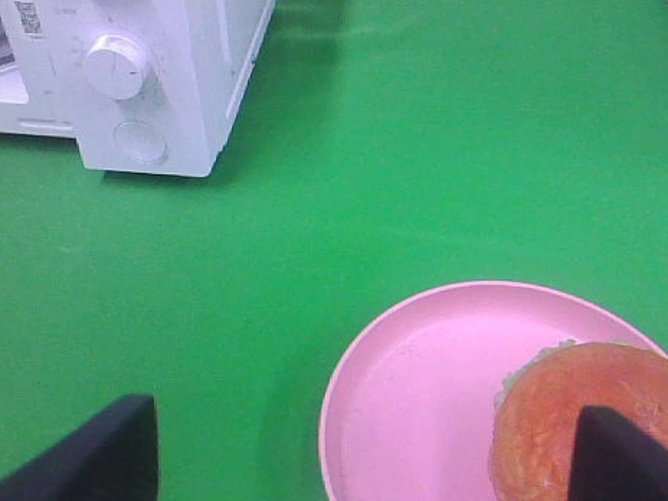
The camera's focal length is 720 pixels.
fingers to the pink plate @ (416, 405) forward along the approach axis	24.4 centimetres
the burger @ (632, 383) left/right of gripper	Right
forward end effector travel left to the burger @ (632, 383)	16.1 centimetres
